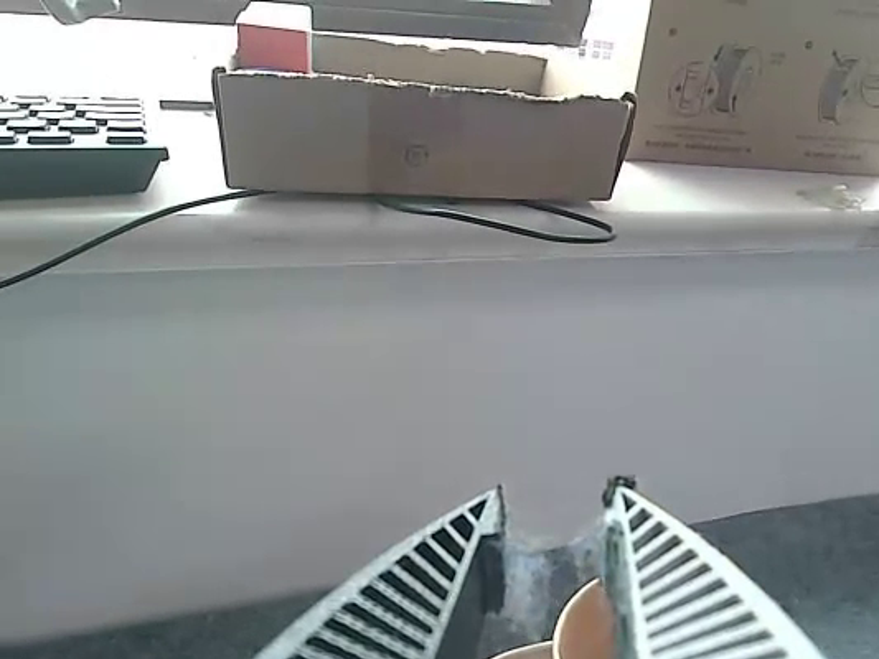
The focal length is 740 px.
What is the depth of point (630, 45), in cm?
43.0
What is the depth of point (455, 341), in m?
0.43
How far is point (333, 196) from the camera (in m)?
0.35
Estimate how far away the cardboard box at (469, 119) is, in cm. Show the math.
Physical size ≈ 18.1 cm
Opposite edges: (217, 108), (630, 126)
Size in pixels = √((630 - 217)² + (126 - 108)²) = 413 px
Distance from the camera = focal length × physical size / size in pixels = 740 × 18.1 / 413 = 32.4 cm
